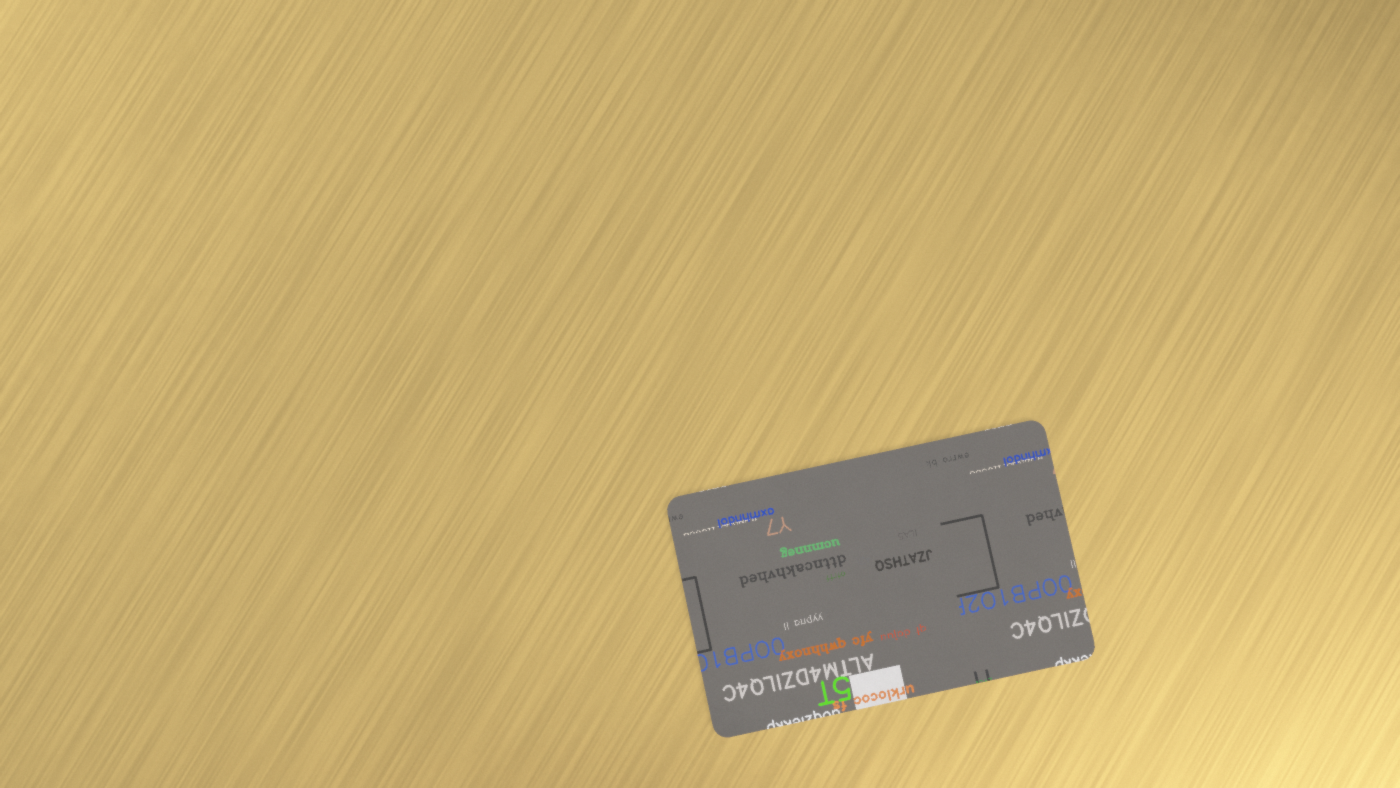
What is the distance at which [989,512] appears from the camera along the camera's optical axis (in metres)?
0.373

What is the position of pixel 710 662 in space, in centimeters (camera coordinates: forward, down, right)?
(37.0, 5.9, 0.2)

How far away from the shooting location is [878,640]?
371mm

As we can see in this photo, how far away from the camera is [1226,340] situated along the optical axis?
377 millimetres

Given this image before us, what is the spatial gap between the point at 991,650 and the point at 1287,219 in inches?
4.63

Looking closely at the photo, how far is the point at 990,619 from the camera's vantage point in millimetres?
371

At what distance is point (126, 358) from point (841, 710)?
177 millimetres

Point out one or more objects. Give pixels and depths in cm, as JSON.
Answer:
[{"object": "card", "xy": [880, 578], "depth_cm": 37.2}]

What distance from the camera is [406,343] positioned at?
376 millimetres

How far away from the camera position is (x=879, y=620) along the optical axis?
37.1 cm

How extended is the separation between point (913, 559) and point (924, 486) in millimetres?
16

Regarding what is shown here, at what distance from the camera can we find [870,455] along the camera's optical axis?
374mm

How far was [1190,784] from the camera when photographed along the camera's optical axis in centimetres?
36.9

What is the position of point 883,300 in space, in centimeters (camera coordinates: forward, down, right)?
(37.7, -2.1, 4.1)

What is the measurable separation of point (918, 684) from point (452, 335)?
0.129 meters
